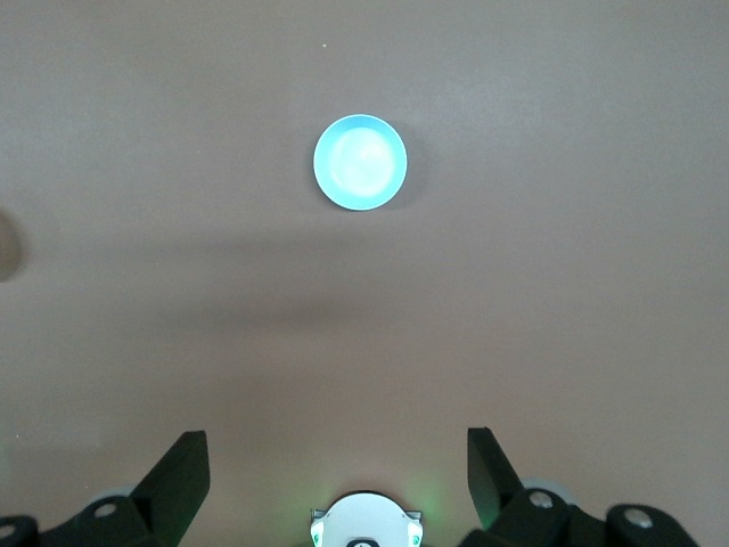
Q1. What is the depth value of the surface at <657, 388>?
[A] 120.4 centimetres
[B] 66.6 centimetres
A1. B

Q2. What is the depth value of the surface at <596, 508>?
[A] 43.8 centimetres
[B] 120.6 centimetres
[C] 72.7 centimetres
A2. C

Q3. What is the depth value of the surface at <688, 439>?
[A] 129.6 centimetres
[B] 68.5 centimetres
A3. B

